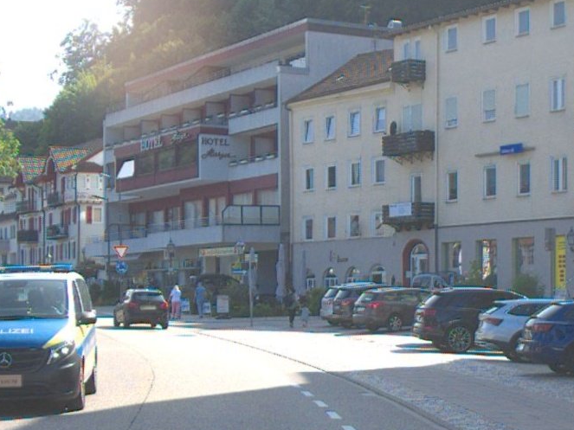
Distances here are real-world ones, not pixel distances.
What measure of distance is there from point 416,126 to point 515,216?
379 inches

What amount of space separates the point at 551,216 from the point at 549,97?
18.0 ft

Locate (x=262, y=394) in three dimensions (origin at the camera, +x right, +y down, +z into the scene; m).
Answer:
(-0.38, 2.76, 22.43)

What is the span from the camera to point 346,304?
2061 inches

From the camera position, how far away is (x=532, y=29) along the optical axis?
68488mm

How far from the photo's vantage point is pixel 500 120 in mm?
70007

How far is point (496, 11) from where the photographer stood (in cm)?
7057

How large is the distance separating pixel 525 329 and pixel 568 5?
4204 cm

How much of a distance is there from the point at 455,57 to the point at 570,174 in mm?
10709

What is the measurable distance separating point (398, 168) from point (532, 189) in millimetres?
10982

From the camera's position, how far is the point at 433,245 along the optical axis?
74.3m

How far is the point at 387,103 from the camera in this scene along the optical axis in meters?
78.4

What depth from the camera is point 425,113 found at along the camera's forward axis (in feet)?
247

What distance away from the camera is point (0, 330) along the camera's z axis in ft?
63.0

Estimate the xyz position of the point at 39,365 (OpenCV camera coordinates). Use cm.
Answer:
(-334, 194, 1904)

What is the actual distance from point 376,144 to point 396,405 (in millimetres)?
59142

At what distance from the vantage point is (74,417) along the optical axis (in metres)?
18.2

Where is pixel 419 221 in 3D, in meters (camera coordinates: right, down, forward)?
(7.04, 0.29, 73.87)
